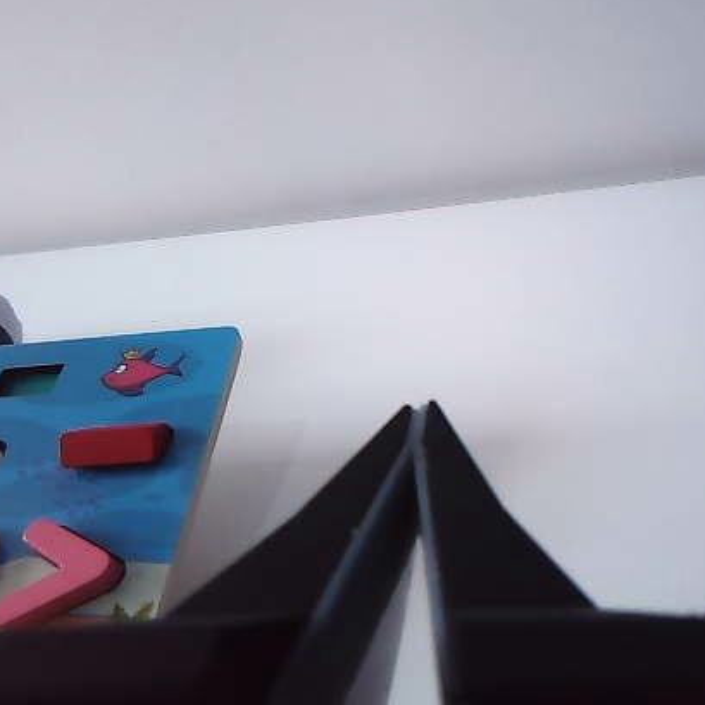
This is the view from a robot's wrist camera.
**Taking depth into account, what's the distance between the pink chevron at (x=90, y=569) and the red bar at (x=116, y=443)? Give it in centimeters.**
4.2 cm

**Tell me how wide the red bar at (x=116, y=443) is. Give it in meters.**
0.013 m

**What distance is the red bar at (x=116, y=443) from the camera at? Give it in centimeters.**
24.5 cm

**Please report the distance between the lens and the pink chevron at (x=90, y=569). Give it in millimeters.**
215 mm

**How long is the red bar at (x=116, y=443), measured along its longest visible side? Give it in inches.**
1.3 in

